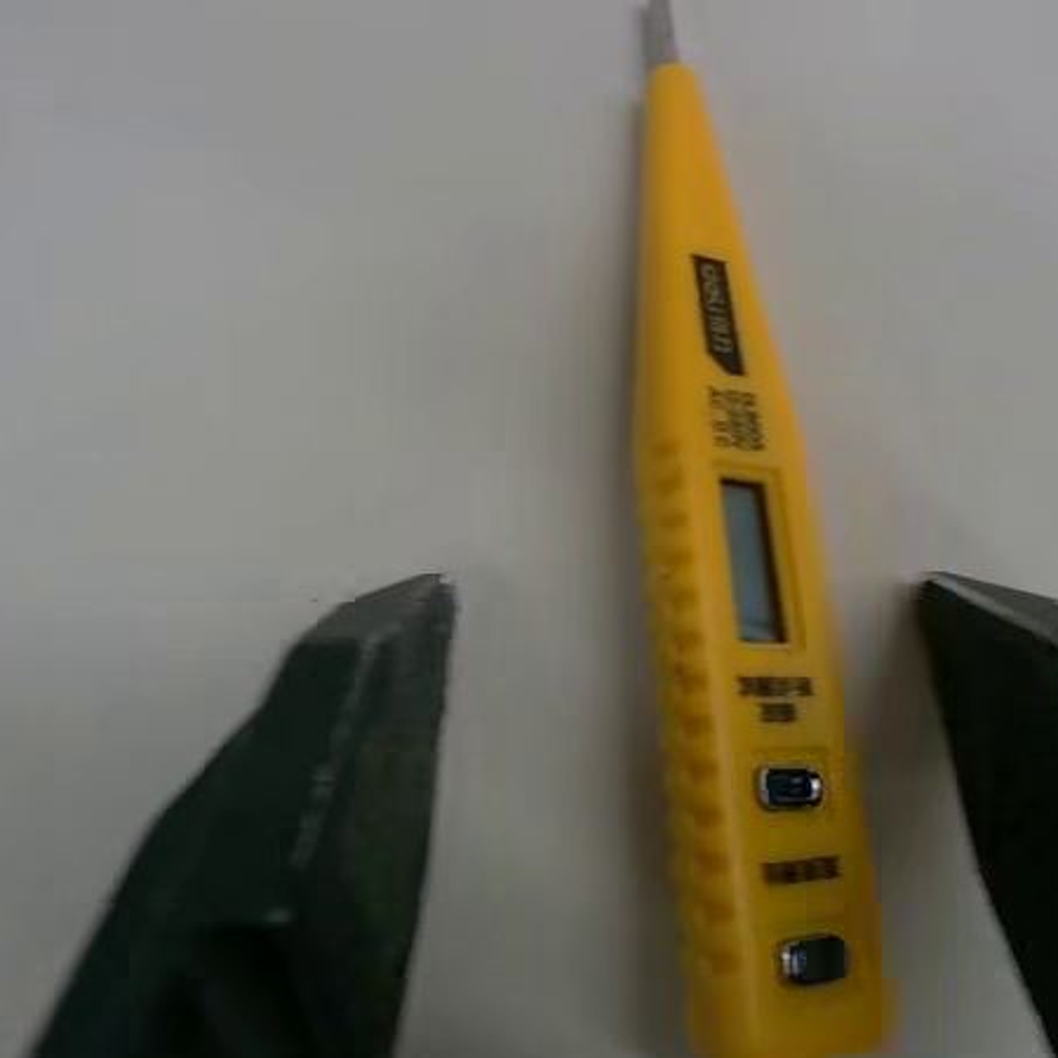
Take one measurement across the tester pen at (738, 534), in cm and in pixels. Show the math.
True span ≈ 1.7 cm
Edge pixels: (643, 545), (814, 527)
Span in the image = sqrt((814 - 643)^2 + (545 - 527)^2) = 172 px
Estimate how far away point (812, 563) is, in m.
0.091
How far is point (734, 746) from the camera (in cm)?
8.2
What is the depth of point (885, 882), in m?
0.087
